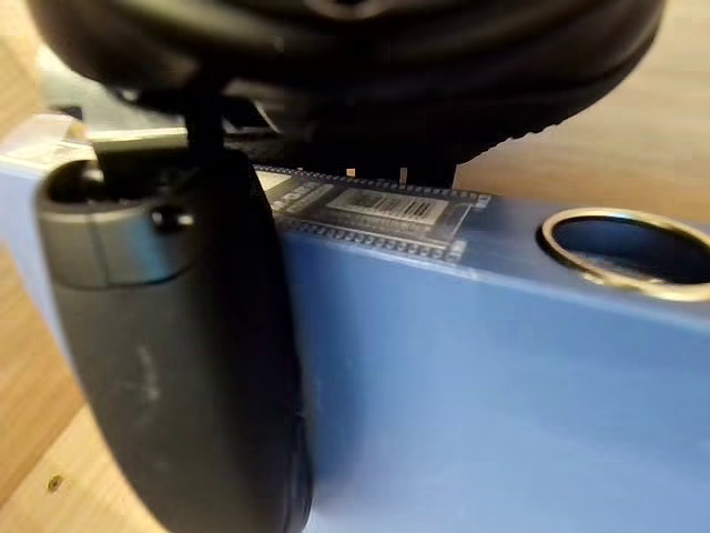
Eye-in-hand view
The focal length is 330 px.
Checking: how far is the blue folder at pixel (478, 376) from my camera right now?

About 7.0 cm.

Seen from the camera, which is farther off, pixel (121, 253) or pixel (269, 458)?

Pixel (269, 458).

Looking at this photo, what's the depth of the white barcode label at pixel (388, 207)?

About 7.3 cm.

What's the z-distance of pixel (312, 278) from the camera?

About 6.7 cm.

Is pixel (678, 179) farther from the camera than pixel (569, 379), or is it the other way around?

Pixel (678, 179).

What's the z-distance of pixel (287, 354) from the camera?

About 7.0 cm.

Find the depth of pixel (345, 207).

About 7.3 cm.

